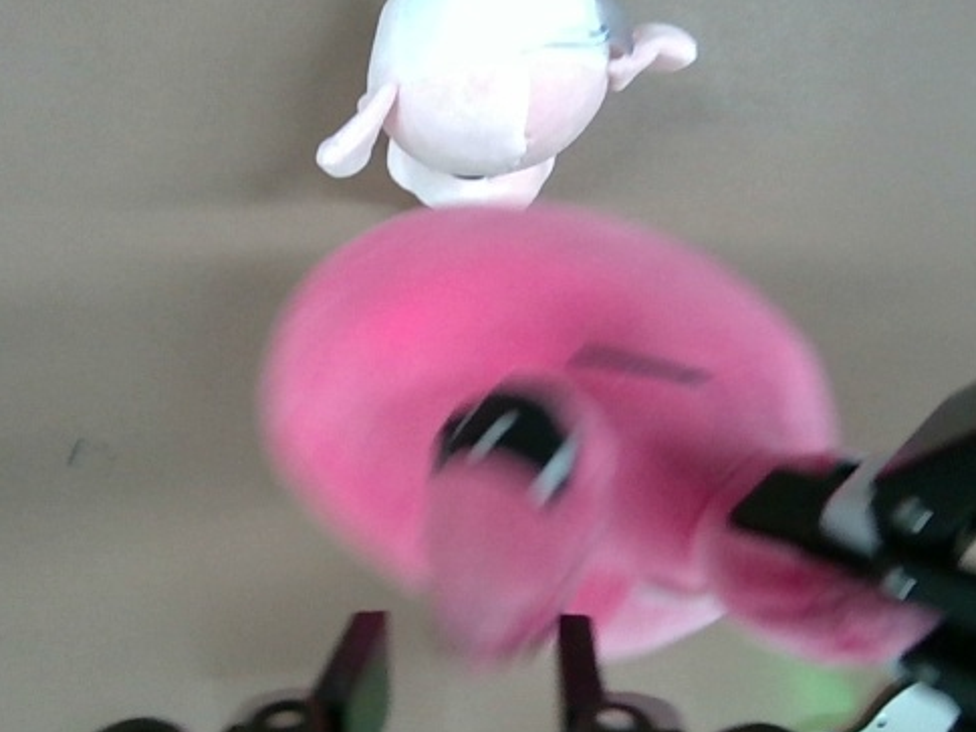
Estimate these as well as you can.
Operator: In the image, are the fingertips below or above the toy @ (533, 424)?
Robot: below
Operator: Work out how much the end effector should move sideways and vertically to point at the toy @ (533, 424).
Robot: right: 0.6 in; up: 1.9 in
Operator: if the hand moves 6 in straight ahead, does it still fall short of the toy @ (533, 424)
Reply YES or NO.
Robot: NO
